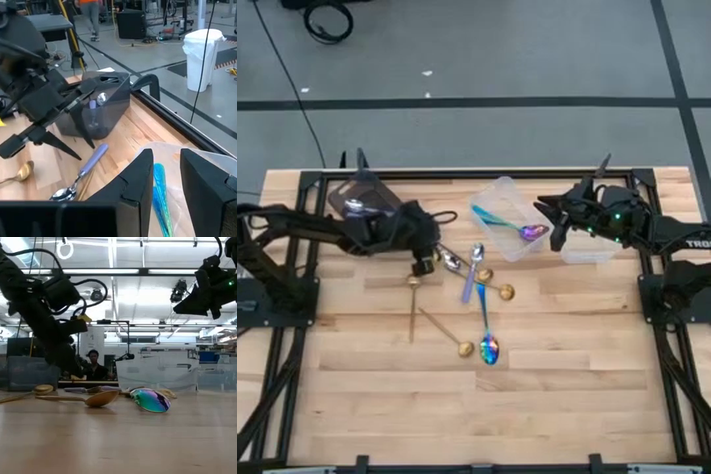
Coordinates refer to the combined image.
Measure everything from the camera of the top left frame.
<question>how far forward along the tool axis is the teal-handled iridescent spoon located at <160, 191> relative to the finger tips</question>
<answer>~0.148 m</answer>
<question>in the cam frame, jaws up or down toward the teal-handled iridescent spoon located at <160, 191></question>
<answer>down</answer>
